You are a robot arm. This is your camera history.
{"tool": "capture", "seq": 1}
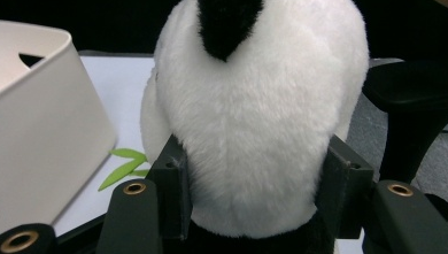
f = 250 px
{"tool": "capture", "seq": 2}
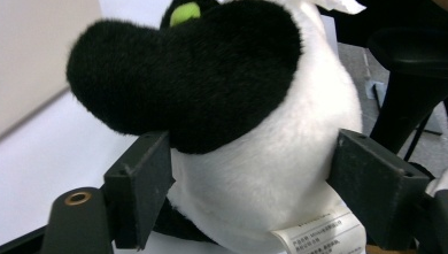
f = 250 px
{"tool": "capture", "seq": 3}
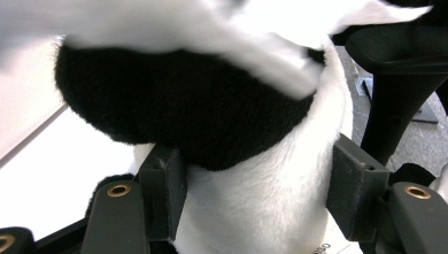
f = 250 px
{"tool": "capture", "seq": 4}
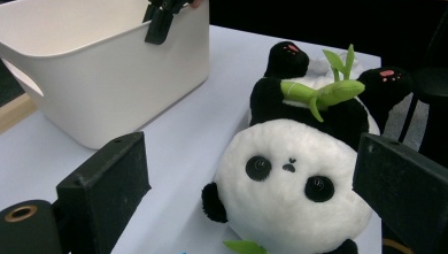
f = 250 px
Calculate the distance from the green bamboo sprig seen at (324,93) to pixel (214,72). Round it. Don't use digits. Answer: Eleven inches
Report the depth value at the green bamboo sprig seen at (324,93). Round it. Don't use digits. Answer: Nine inches
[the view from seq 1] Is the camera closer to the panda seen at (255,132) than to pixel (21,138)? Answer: Yes
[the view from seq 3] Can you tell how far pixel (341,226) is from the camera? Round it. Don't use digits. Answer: Three inches
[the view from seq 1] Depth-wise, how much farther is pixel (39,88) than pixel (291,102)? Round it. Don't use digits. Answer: Five inches
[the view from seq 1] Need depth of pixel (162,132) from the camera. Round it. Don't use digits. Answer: Four inches
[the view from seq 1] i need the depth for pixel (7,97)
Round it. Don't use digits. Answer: Seven inches
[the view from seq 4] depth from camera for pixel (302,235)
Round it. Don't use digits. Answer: Seven inches
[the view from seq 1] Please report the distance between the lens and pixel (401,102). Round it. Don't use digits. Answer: Thirteen inches
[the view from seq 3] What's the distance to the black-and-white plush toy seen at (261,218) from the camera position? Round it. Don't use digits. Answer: Three inches
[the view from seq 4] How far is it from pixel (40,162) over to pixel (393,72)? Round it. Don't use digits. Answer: Seventeen inches
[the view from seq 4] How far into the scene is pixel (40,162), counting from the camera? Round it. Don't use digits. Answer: Thirteen inches
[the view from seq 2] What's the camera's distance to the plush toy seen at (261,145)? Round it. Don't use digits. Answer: Four inches
